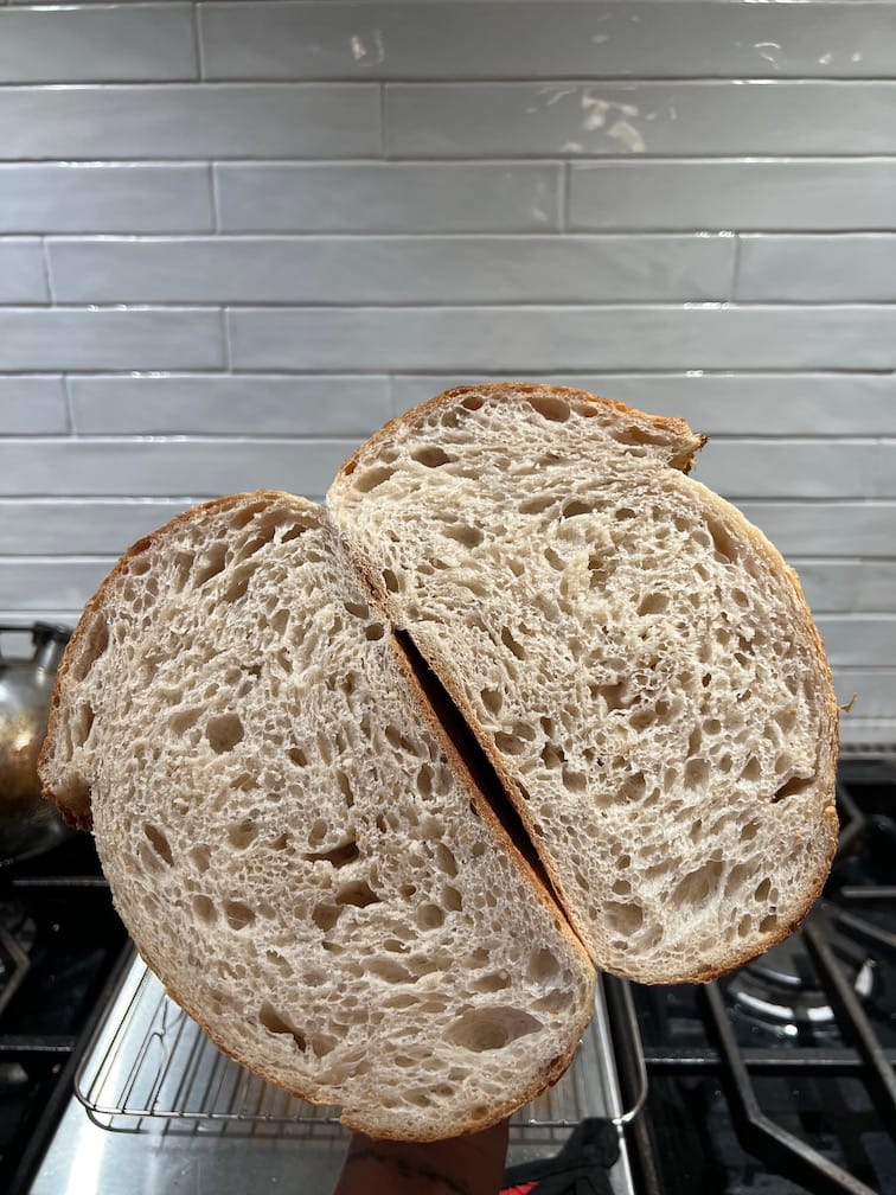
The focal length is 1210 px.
Q: For a 9 cm opening, is the bread half at (308, 832) narrow enough? (Y/N)
A: N.
Q: The bread half at (308, 832) — how long is it (centimetres)?
A: 25.0 cm.
Q: How far into the scene is the bread half at (308, 832), counting from the camera (centimetres)?
A: 44.8 cm.
